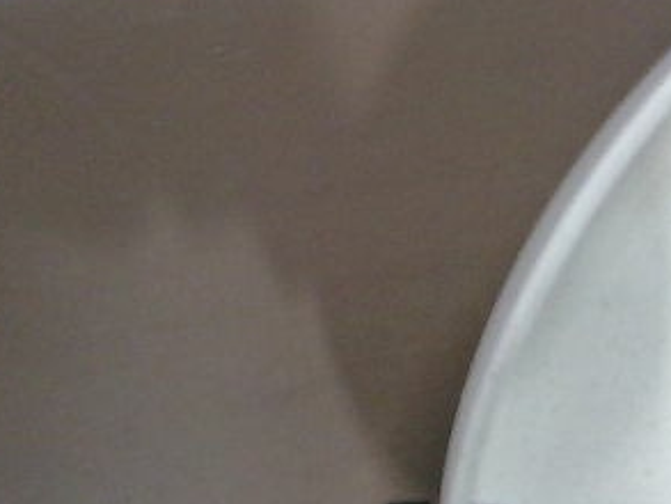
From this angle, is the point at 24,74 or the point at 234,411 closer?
the point at 24,74

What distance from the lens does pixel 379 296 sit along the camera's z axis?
0.222 meters

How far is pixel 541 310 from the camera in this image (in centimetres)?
16.0

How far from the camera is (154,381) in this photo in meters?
0.207

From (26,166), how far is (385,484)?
107mm

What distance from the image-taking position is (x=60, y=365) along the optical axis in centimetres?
19.8

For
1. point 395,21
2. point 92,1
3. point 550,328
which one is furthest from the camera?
point 395,21

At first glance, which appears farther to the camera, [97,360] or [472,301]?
[472,301]

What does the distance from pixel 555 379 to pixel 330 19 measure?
0.081 metres

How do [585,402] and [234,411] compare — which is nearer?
[585,402]

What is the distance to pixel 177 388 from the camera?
0.209 m

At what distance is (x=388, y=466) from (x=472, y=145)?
0.073 meters

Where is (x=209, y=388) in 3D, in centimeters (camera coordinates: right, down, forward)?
(-2.5, 2.7, 21.2)

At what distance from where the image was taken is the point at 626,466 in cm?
17.4

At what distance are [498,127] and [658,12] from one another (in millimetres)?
46

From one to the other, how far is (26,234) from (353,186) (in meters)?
0.064

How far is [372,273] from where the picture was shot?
219mm

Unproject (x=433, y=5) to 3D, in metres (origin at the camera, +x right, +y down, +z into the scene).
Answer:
(0.019, -0.048, 0.208)

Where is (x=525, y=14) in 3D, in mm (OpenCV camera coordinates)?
(39, -49, 217)

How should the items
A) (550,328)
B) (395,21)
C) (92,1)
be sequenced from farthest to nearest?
(395,21) → (92,1) → (550,328)

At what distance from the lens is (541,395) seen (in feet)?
0.540

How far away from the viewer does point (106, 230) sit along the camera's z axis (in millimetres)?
194

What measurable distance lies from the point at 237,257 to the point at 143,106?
35mm
